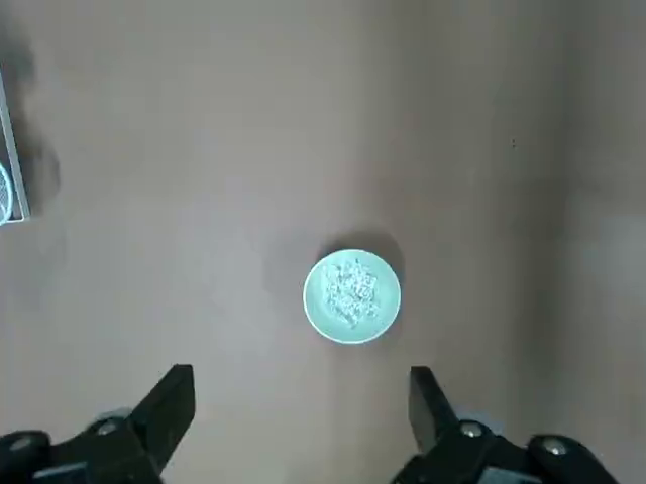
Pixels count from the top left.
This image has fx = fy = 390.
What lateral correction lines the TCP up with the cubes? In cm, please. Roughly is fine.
Best guess: 4 cm to the right.
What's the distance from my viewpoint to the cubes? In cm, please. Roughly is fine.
Looks like 58 cm.
